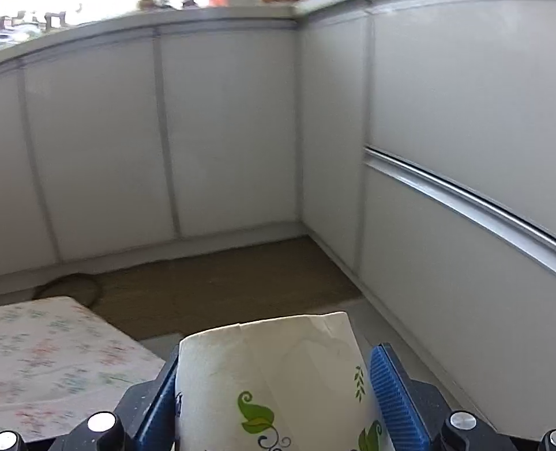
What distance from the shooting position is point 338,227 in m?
0.929

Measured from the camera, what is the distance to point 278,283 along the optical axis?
994 millimetres

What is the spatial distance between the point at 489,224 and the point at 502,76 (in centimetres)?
20.7

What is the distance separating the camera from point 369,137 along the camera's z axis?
70.8 centimetres

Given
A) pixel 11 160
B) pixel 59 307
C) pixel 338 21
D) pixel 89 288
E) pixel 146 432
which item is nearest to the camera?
pixel 146 432

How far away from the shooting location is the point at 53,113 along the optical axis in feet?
2.665

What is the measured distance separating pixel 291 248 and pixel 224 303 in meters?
0.339

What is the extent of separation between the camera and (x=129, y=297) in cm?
94.7

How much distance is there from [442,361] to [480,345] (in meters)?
0.114

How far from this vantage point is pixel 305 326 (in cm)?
8.8

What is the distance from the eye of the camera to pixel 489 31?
362 millimetres

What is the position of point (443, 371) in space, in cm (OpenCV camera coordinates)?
(31.5, 27.1, 58.1)

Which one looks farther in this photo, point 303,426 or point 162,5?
point 162,5

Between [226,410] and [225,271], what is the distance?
999mm

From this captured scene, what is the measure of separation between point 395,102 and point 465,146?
0.613ft

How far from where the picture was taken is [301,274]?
1.032 m

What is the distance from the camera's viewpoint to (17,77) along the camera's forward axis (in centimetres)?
73.2

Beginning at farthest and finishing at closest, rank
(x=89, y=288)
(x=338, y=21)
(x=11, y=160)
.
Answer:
(x=89, y=288) → (x=11, y=160) → (x=338, y=21)

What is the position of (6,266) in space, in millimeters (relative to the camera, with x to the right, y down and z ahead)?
(-890, 107, 913)

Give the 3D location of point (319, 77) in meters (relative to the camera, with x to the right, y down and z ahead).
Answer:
(0.107, -0.393, 0.879)

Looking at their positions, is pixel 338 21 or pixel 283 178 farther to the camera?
pixel 283 178

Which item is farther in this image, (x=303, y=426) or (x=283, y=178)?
(x=283, y=178)

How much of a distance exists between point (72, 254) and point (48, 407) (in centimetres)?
78.3
